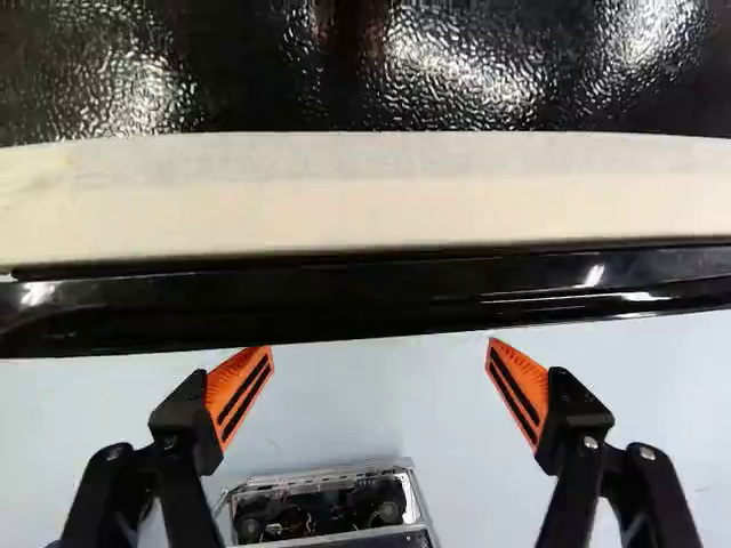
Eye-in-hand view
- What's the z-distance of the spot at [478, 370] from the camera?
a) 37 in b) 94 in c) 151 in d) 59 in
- a
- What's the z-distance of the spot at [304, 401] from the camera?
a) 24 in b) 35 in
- b
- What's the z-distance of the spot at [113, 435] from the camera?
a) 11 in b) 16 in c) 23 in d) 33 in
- d
